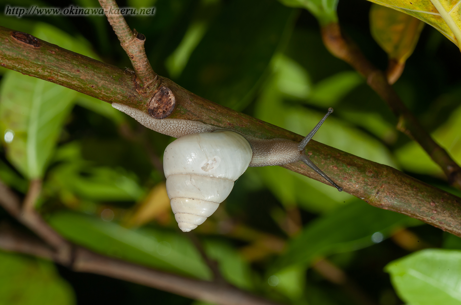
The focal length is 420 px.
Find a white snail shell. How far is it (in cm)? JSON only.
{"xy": [203, 173], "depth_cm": 12.2}
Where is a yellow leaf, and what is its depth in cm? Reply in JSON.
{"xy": [394, 36], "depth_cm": 13.2}
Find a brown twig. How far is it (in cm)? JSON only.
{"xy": [32, 195], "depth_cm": 15.8}
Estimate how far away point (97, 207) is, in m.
0.211
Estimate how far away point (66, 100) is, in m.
0.151
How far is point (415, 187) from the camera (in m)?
0.108
